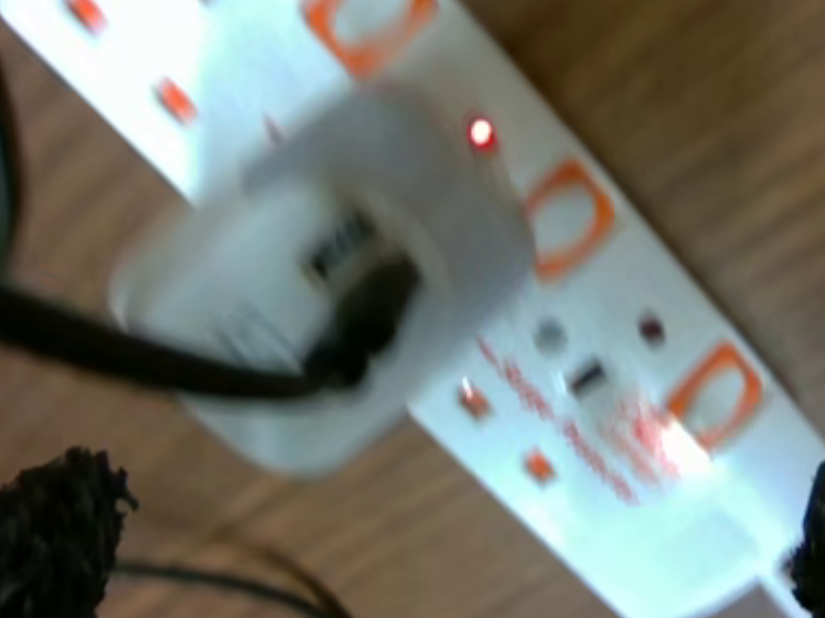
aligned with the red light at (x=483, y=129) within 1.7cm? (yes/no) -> No
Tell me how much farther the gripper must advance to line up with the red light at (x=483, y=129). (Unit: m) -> 0.058m
